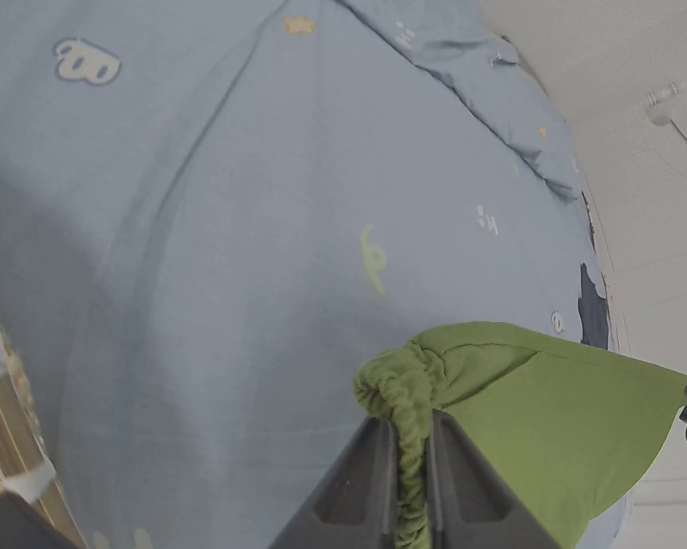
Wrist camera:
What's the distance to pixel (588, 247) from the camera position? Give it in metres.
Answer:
Depth: 0.659 metres.
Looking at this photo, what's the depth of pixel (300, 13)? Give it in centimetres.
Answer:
23.9 centimetres, roughly.
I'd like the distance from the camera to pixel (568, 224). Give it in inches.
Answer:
Close to 23.4 inches.
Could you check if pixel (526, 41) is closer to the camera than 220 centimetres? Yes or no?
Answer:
Yes
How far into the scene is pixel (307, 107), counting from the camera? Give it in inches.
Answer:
I'd say 8.5 inches.
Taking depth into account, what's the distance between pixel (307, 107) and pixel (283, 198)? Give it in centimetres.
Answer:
Straight line: 8.9 centimetres.
